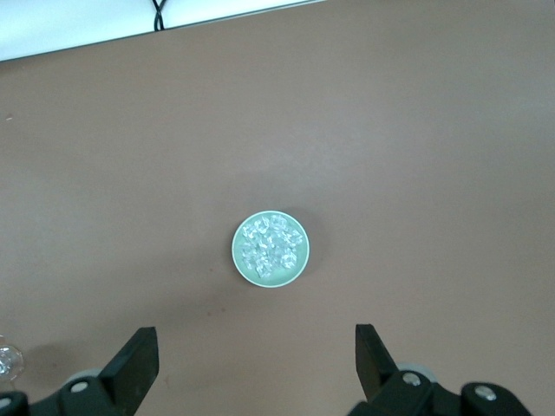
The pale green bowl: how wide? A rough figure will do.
5 inches
